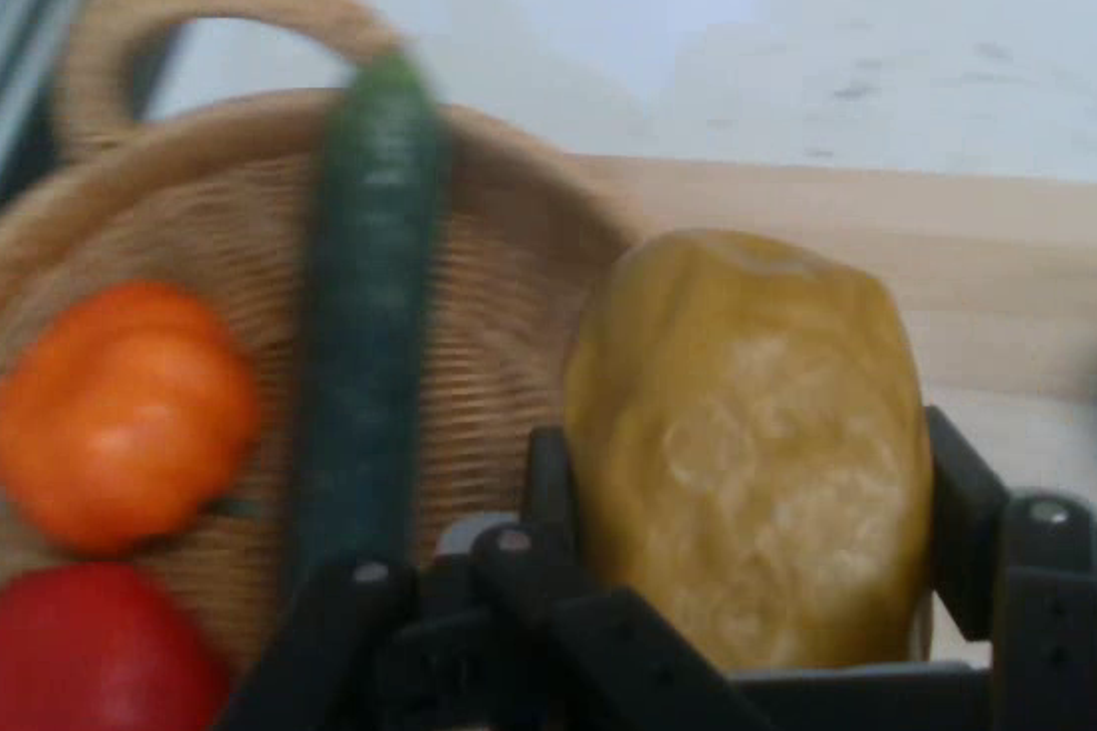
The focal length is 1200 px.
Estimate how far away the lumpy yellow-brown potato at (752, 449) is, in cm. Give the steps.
Actual size ≈ 4.7 cm
Opposite edges: (574, 459), (928, 440)
Size in pixels = √((928 − 574)² + (459 − 440)²) = 355 px
Distance from the camera = focal length × actual size / size in pixels = 1200 × 4.7 / 355 = 15.9 cm
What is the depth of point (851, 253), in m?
0.37
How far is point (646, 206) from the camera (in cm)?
39.4
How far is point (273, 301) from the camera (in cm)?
39.2
